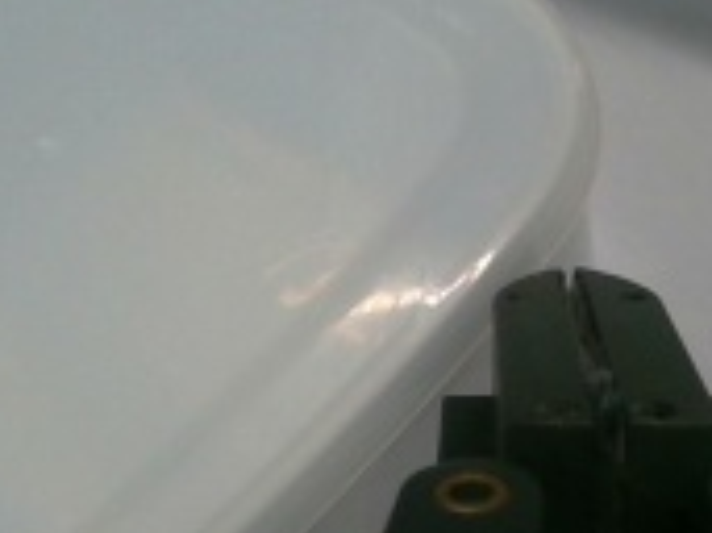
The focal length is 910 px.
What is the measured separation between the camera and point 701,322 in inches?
6.06

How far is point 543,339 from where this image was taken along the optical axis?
93 millimetres

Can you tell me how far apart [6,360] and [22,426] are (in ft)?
0.047

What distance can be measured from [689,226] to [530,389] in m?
0.095

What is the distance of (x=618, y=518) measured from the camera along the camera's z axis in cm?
7.5

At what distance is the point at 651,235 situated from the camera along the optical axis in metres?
0.165

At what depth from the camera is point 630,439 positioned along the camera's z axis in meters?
0.074

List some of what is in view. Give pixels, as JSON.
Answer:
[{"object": "container", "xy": [89, 214]}]

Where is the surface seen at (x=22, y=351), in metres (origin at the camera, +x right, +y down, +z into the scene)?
(-0.061, 0.016, 0.180)

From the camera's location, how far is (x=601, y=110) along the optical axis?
0.595 ft

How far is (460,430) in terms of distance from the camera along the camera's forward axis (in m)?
0.089

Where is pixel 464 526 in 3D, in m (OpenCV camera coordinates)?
(0.008, 0.020, 0.067)

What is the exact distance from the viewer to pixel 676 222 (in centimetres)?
16.5
